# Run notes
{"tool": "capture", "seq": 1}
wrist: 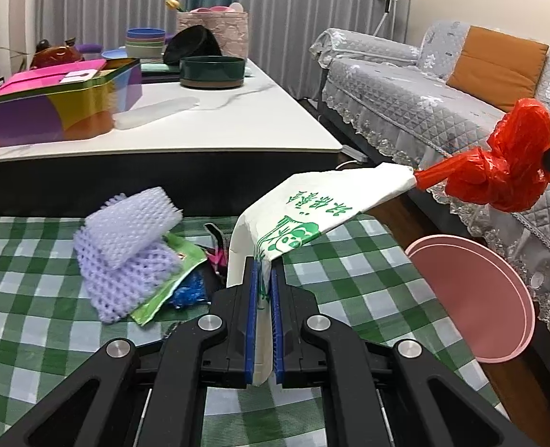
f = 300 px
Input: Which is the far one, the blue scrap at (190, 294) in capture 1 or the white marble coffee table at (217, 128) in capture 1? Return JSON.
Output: {"result": "white marble coffee table"}
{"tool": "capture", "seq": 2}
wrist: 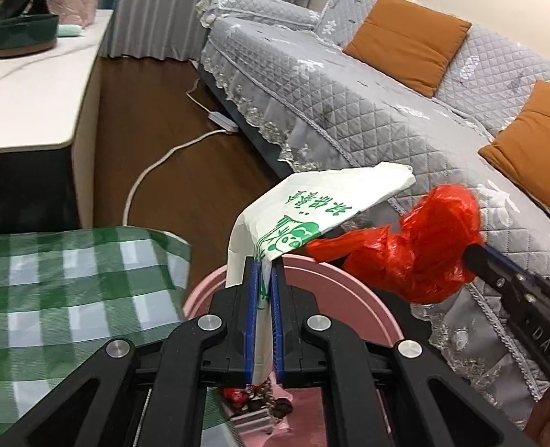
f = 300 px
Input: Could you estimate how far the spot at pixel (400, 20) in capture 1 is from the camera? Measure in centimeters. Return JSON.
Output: {"result_cm": 180.6}
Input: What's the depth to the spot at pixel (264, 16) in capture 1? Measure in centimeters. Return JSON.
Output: {"result_cm": 172.7}
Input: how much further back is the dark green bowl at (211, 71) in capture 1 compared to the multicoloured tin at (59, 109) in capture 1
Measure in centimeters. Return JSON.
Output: {"result_cm": 25.2}
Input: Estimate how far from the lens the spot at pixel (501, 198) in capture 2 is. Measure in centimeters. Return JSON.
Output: {"result_cm": 38.0}
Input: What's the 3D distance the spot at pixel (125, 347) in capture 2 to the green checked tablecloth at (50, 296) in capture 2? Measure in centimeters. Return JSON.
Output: {"result_cm": 19.0}
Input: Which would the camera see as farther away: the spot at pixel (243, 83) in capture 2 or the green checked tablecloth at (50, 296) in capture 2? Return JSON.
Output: {"result": "spot at pixel (243, 83) in capture 2"}
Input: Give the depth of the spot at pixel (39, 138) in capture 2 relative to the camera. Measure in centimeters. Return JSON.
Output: {"result_cm": 17.1}
